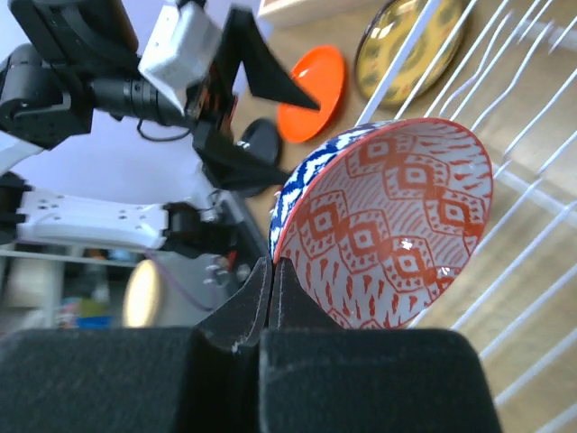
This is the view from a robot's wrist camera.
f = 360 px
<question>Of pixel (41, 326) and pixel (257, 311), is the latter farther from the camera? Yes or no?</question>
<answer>No.</answer>
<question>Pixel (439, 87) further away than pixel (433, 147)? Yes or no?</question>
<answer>Yes.</answer>
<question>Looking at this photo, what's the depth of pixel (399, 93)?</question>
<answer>42.0 cm.</answer>
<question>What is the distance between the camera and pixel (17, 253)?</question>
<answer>233.6 cm.</answer>
